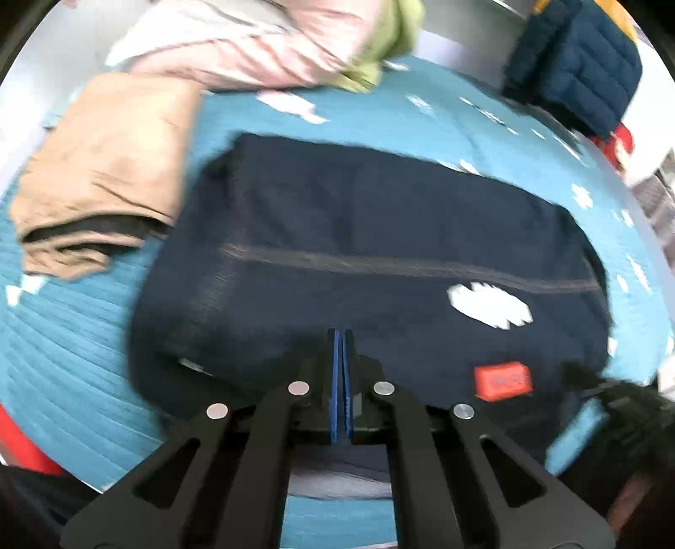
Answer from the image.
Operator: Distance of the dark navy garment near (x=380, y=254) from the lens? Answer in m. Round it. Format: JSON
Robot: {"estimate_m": 0.20}
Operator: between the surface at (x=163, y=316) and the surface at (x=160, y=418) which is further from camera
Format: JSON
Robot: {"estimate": "surface at (x=163, y=316)"}
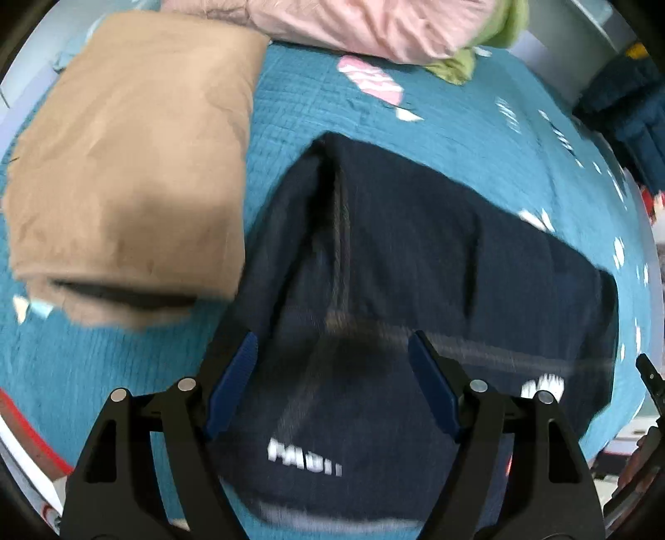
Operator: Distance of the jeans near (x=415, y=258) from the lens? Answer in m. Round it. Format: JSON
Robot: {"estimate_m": 0.18}
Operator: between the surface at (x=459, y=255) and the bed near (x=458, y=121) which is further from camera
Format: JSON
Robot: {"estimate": "bed near (x=458, y=121)"}
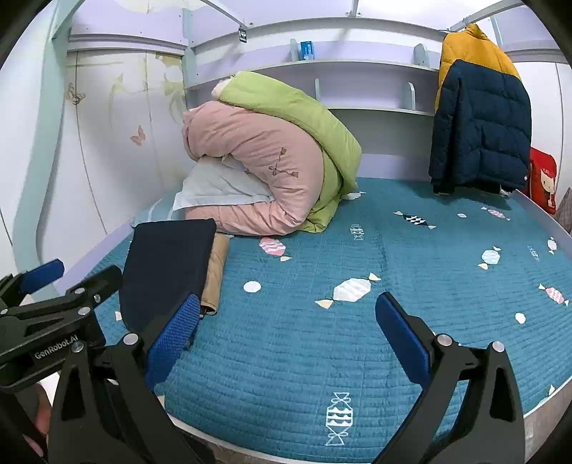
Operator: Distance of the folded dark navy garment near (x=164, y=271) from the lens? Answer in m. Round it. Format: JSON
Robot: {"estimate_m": 0.42}
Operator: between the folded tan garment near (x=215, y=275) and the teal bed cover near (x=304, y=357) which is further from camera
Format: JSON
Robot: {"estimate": "folded tan garment"}
